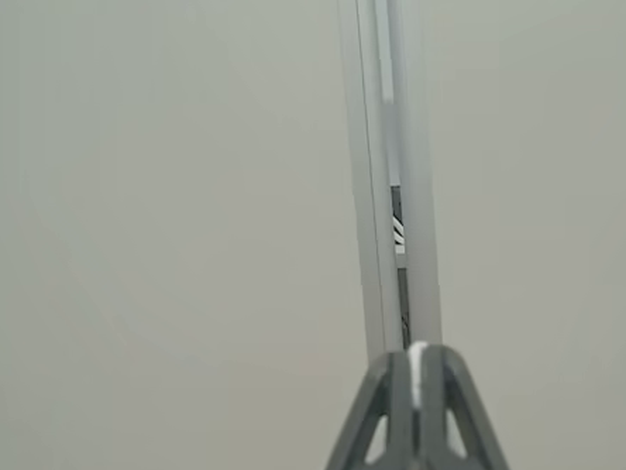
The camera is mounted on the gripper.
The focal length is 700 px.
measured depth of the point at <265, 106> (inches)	28
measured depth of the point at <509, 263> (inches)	26
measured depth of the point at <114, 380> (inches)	29
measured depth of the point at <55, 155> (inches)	30
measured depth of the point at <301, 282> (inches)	28
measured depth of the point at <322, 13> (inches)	27
